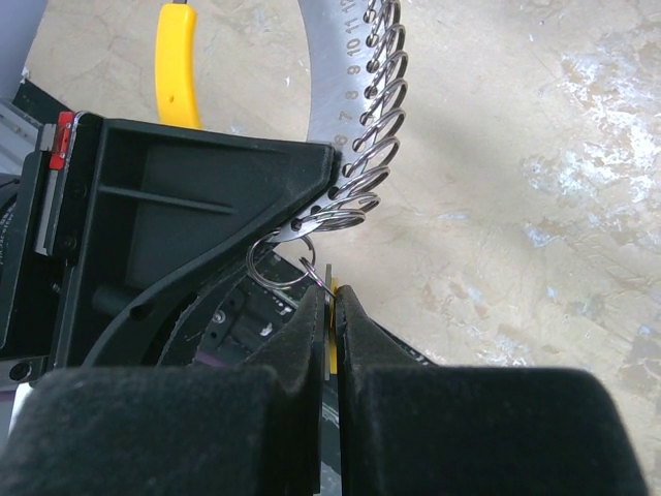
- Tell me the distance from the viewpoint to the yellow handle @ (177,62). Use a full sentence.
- The yellow handle @ (177,62) is at a depth of 6.0 inches.
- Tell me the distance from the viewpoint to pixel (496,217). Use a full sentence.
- Pixel (496,217) is at a depth of 13.5 inches.
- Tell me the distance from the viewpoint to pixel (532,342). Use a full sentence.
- Pixel (532,342) is at a depth of 13.5 inches.
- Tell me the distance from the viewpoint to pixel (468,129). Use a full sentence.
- Pixel (468,129) is at a depth of 13.4 inches.
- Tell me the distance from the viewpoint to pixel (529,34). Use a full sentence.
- Pixel (529,34) is at a depth of 12.7 inches.
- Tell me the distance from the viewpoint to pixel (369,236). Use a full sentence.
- Pixel (369,236) is at a depth of 14.6 inches.
